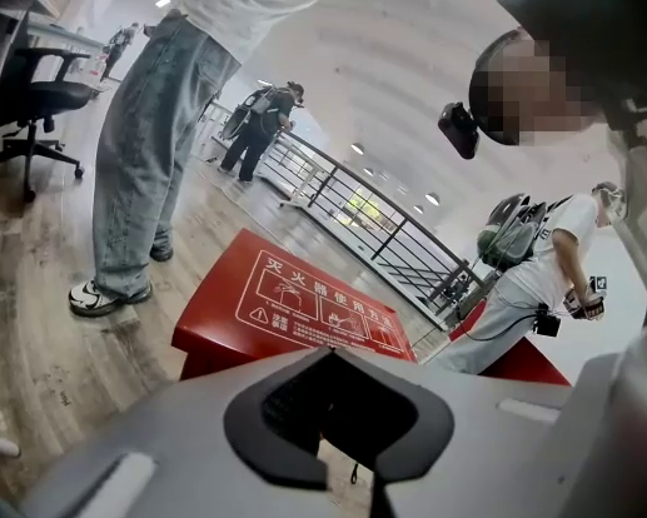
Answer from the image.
Q: In terms of depth, which comes first from the camera: the red box @ (294,309) or pixel (243,194)?
A: The red box @ (294,309), by the look of it.
Q: Work out how far pixel (377,265) is from the camera's viewpoint.
A: It's 2.96 m away.
Q: Is it the case that pixel (182,328) lies farther from the camera than pixel (164,234)?
A: No
Q: Looking at this photo, what's the depth of pixel (386,289)?
A: That's 2.61 m.
Q: Which is farther from the spot the photo was taken from, pixel (204,324) or pixel (346,254)?
A: My answer is pixel (346,254).
